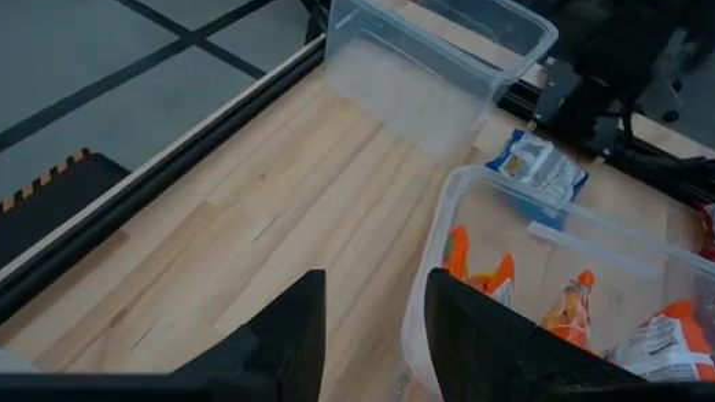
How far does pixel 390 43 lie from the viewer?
1.719 feet

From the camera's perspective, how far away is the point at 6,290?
0.339 meters

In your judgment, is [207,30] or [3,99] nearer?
[3,99]

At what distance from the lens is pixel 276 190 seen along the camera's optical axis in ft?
1.604

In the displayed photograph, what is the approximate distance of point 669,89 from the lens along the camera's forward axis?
2746mm

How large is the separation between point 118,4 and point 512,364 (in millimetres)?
2475

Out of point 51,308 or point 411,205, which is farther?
point 411,205

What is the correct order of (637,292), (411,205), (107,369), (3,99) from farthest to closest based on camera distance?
(3,99), (411,205), (637,292), (107,369)

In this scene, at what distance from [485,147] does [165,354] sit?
19.12 inches

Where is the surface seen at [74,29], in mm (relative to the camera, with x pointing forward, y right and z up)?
(1862, -1207, 732)

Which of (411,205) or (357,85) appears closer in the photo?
(411,205)

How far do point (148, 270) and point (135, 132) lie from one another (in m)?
1.394

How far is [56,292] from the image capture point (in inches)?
14.12

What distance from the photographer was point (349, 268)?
0.447m

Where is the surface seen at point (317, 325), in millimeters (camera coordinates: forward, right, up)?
(85, -8, -24)

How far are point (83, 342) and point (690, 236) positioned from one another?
735 millimetres

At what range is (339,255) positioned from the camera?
1.490 ft

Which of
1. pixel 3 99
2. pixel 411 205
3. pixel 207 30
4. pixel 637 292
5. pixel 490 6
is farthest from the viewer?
pixel 207 30

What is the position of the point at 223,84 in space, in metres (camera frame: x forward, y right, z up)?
(1.889, -0.575, 0.496)

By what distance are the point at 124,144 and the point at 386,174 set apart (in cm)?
133.2

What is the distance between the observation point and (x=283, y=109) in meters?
0.580

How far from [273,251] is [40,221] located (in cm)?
114.0

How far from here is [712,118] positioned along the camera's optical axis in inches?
105.24
